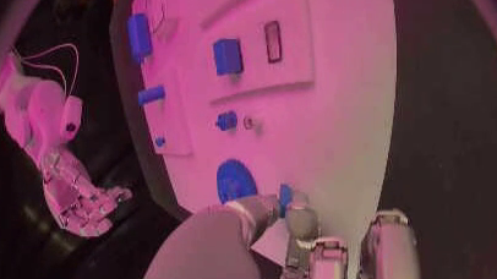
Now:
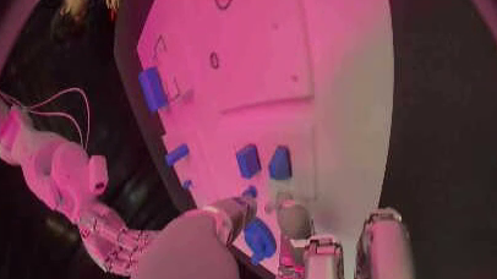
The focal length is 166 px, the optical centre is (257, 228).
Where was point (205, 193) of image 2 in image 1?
[179, 155]
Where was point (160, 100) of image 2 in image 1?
[145, 45]
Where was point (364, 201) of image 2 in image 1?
[375, 73]
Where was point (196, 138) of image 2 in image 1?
[175, 77]
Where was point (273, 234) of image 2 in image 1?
[255, 179]
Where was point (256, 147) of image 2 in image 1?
[239, 44]
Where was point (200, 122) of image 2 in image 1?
[181, 54]
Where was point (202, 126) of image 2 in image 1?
[183, 57]
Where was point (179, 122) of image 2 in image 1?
[160, 68]
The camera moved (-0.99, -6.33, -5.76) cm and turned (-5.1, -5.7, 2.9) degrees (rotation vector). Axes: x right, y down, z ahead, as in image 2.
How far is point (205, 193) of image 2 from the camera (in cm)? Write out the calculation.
Match in image 1: (179, 155)
Lens distortion: too large to triangulate
Depth ≈ 29.7 cm
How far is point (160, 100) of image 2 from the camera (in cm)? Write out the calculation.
Match in image 1: (145, 45)
Lens distortion: too large to triangulate
Depth ≈ 21.3 cm
